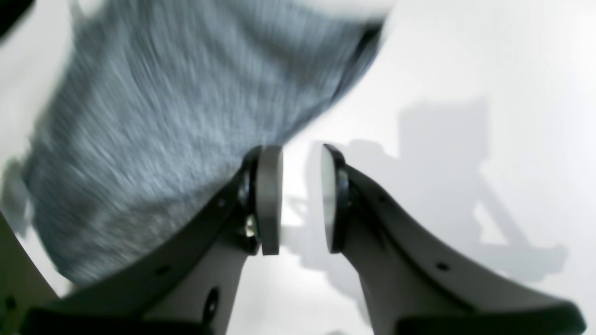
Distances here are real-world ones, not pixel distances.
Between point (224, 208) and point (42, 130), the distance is 247 mm.
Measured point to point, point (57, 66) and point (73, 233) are 146 mm apart.
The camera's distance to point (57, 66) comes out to 220 mm.
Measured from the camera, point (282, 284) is 162 mm away.
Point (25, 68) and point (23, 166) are 90 mm apart.
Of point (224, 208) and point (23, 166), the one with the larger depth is point (23, 166).
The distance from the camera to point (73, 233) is 209 mm.
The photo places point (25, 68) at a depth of 228 mm.
